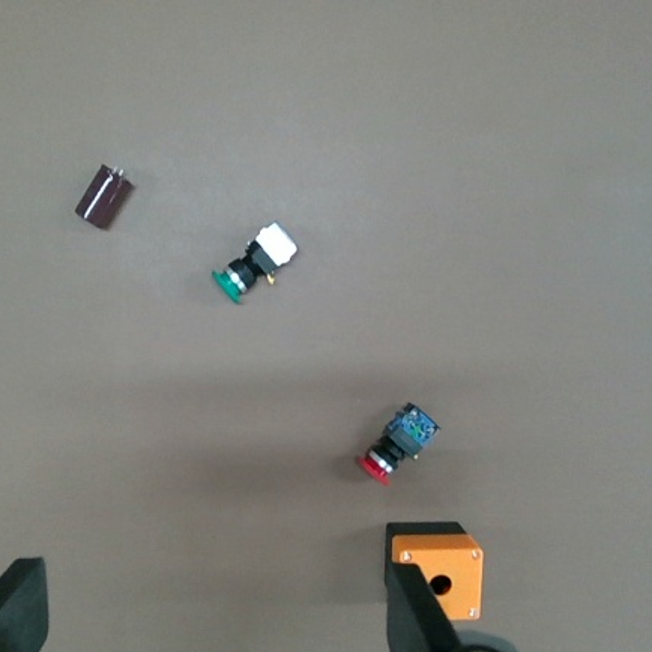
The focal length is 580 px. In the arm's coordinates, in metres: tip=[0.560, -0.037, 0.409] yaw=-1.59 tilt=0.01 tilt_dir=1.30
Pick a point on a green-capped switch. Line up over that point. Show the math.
Green-capped switch: at (254, 263)
Where the gripper would land: (248, 376)
Gap right in the picture ~ 0.008 m
Gap up in the picture ~ 0.107 m
Picture right, in the arm's axes = (cos(yaw), sin(yaw)) = (cos(-1.59), sin(-1.59)) = (-0.019, -1.000)
Picture up, in the arm's axes = (-sin(yaw), cos(yaw)) = (1.000, -0.019)
Move = gap right * picture right + gap up * picture up = 0.008 * (-0.019, -1.000) + 0.107 * (1.000, -0.019) = (0.107, -0.010) m
Goal = tip + move = (0.560, -0.037) + (0.107, -0.010) = (0.667, -0.047) m
Distance to move = sqrt(0.107**2 + (-0.010)**2) = 0.107 m
Lined up already (within 0.02 m)? 0.107 >= 0.02, so no
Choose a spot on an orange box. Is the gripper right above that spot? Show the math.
Orange box: at (442, 568)
Where the gripper would land: (248, 376)
Gap right in the picture ~ 0.178 m
Gap up in the picture ~ -0.178 m
Picture right, in the arm's axes = (cos(yaw), sin(yaw)) = (cos(-1.59), sin(-1.59)) = (-0.019, -1.000)
Picture up, in the arm's axes = (-sin(yaw), cos(yaw)) = (1.000, -0.019)
Move = gap right * picture right + gap up * picture up = 0.178 * (-0.019, -1.000) + (-0.178) * (1.000, -0.019) = (-0.181, -0.175) m
Goal = tip + move = (0.560, -0.037) + (-0.181, -0.175) = (0.379, -0.212) m
Distance to move = sqrt((-0.181)**2 + (-0.175)**2) = 0.252 m
Lined up (within 0.02 m)? 0.252 >= 0.02, so no
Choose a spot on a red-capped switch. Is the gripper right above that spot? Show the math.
Red-capped switch: at (395, 445)
Where the gripper would land: (248, 376)
Gap right in the picture ~ 0.141 m
Gap up in the picture ~ -0.067 m
Picture right, in the arm's axes = (cos(yaw), sin(yaw)) = (cos(-1.59), sin(-1.59)) = (-0.019, -1.000)
Picture up, in the arm's axes = (-sin(yaw), cos(yaw)) = (1.000, -0.019)
Move = gap right * picture right + gap up * picture up = 0.141 * (-0.019, -1.000) + (-0.067) * (1.000, -0.019) = (-0.070, -0.140) m
Goal = tip + move = (0.560, -0.037) + (-0.070, -0.140) = (0.490, -0.177) m
Distance to move = sqrt((-0.070)**2 + (-0.140)**2) = 0.157 m
Lined up (within 0.02 m)? 0.157 >= 0.02, so no
